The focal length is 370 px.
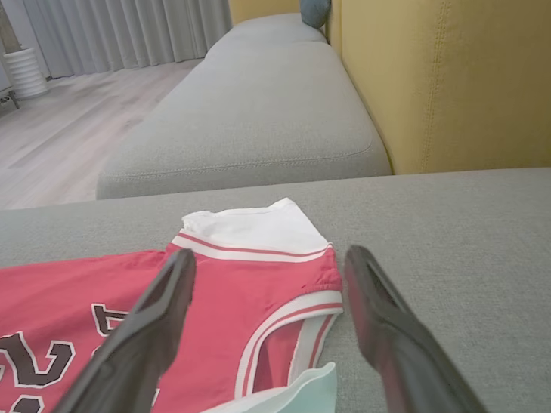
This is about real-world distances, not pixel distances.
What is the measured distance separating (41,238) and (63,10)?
159.15 inches

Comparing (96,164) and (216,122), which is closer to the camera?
(216,122)

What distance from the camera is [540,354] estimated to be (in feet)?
0.79

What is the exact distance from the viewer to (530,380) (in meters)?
0.23

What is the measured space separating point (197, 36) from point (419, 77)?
3545mm

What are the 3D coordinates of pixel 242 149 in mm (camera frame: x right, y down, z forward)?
(-60, -104, 681)

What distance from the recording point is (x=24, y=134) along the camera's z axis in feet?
7.29

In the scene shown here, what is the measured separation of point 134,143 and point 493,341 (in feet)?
2.33

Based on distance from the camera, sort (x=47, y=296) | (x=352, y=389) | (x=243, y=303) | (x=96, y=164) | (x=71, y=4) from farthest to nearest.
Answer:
(x=71, y=4), (x=96, y=164), (x=47, y=296), (x=243, y=303), (x=352, y=389)

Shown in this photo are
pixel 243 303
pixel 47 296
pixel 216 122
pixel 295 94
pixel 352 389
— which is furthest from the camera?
pixel 295 94

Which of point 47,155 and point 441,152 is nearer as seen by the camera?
point 441,152

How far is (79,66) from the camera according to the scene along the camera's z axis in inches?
149.42

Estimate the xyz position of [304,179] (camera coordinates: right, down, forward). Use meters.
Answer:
(0.050, -0.047, 0.657)

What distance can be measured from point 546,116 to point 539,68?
0.238 ft

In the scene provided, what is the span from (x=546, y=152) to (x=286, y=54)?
948 millimetres

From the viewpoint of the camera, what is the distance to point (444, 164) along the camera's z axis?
59.0 cm

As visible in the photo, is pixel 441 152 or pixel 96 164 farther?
pixel 96 164

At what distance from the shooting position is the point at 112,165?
713mm

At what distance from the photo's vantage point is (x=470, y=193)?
0.42m

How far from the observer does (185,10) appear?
3.54 m

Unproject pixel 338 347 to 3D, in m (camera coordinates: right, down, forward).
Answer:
(0.045, 0.100, 0.257)

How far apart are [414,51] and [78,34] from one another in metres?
4.04

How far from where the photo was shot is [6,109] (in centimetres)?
291.8
